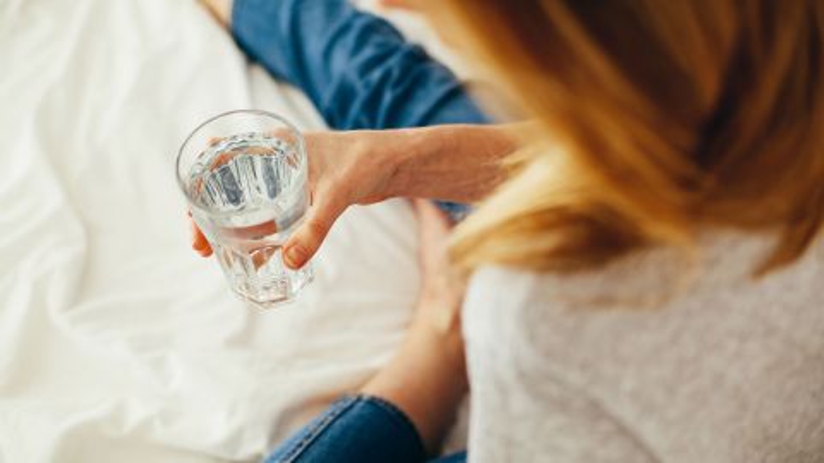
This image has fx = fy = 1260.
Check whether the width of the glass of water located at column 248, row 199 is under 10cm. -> yes
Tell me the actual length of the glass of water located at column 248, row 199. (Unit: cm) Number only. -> 12.5
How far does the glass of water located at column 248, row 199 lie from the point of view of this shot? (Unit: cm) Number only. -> 80.8
